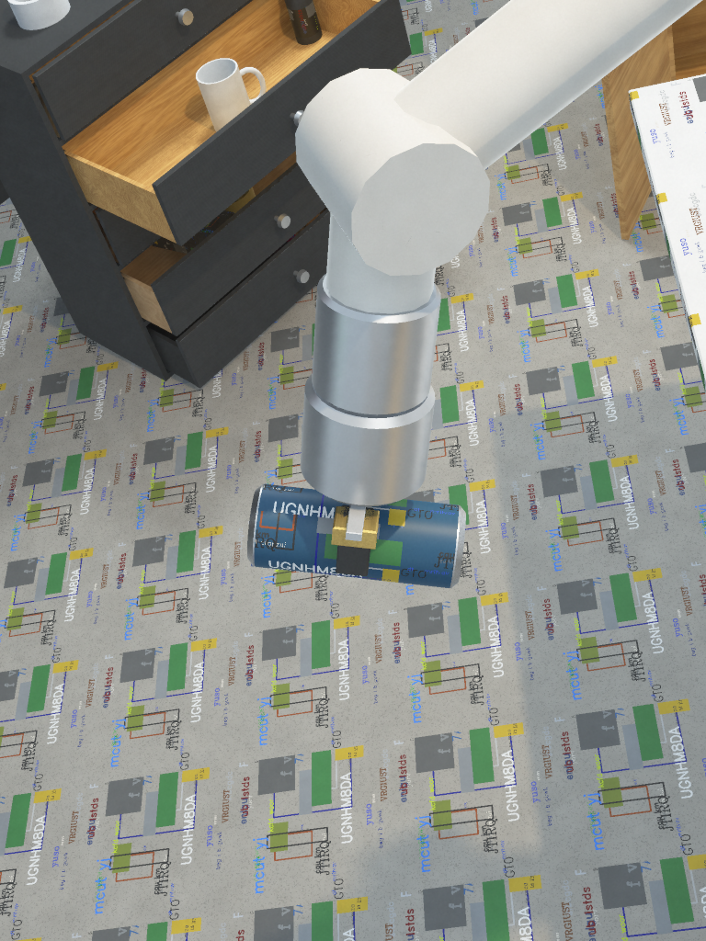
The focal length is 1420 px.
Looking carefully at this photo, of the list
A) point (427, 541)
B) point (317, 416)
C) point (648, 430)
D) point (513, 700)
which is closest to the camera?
point (317, 416)

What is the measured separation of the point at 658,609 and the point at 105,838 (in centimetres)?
90.8

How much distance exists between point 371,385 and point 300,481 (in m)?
1.739

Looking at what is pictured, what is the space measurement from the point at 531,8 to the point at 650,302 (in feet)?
6.442

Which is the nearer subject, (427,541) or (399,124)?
(399,124)

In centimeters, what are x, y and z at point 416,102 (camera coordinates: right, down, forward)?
(3.3, -18.8, 72.6)

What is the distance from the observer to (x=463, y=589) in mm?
2288

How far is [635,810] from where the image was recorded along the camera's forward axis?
1967 mm

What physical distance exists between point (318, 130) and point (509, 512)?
1.664 metres

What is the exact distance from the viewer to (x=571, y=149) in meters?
2.975

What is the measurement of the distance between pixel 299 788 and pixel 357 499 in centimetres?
136.0

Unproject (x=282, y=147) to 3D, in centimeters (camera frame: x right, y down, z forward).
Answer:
(-12.0, -55.1, 242.2)

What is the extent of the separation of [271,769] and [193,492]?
2.022 ft

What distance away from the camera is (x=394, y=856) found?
200.7cm

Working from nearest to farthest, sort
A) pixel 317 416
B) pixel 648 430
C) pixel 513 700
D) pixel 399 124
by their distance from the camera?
pixel 399 124 < pixel 317 416 < pixel 513 700 < pixel 648 430

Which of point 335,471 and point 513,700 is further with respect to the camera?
point 513,700

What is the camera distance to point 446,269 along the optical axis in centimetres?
281.6

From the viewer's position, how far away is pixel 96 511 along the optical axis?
8.535 ft

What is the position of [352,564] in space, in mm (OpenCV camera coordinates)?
(0, 58, 868)

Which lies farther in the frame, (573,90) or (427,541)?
(427,541)

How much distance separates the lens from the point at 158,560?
2.486m

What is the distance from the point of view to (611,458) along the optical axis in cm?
239.6

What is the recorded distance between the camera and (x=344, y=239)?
76.0cm
